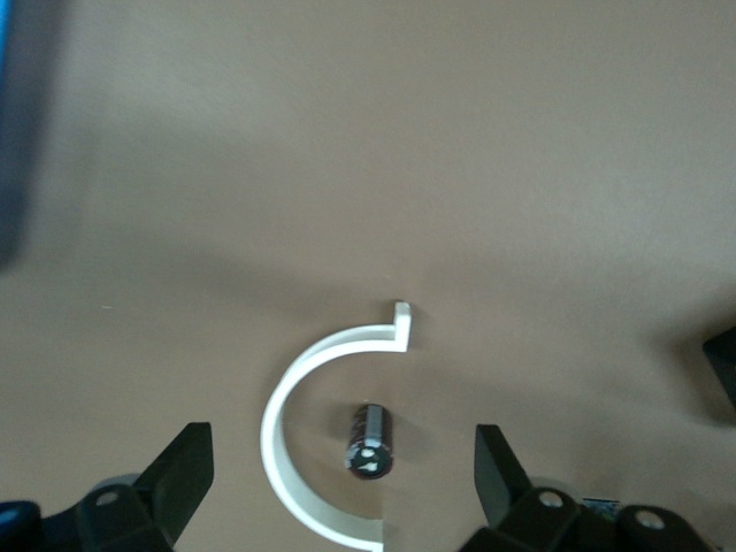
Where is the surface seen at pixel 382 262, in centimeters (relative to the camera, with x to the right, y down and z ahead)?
(0.7, -1.2, 29.3)

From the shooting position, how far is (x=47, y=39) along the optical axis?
272mm

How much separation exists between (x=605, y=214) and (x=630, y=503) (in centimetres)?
21.2

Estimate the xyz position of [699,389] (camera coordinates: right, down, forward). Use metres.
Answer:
(0.223, 0.074, 0.301)

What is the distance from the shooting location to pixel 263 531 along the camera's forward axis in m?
0.344

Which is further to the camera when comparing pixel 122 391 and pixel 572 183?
pixel 122 391

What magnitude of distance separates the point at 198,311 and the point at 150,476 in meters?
0.202

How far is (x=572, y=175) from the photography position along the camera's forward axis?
10.84 inches

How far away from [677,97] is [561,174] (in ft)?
0.257

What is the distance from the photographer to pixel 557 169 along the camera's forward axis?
27.5cm

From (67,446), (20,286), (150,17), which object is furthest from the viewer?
(67,446)

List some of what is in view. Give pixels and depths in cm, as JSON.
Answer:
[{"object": "white C-clip", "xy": [273, 430], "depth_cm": 29.9}, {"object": "capacitor", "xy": [369, 439], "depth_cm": 27.2}]

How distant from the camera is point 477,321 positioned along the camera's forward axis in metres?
0.298

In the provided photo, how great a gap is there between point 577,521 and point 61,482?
0.391 m

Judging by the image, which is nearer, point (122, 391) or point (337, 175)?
point (337, 175)

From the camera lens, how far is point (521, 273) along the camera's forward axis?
0.290m

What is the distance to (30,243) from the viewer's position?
30.2cm

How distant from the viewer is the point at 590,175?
10.82 inches
